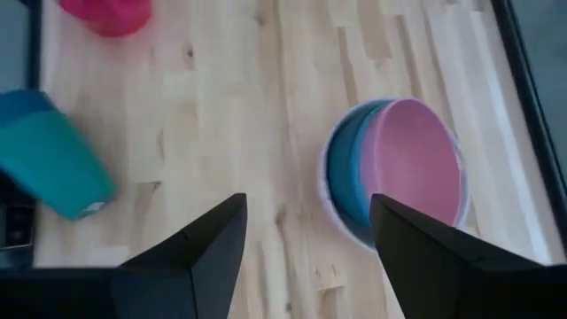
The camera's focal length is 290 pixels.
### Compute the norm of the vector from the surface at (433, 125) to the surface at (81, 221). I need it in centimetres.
42.3

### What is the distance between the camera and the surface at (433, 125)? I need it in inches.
12.8

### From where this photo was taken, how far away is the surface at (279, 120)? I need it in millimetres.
403

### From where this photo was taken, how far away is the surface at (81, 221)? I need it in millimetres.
334

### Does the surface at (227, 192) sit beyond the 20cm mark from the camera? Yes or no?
yes

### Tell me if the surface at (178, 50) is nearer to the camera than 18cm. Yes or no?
no

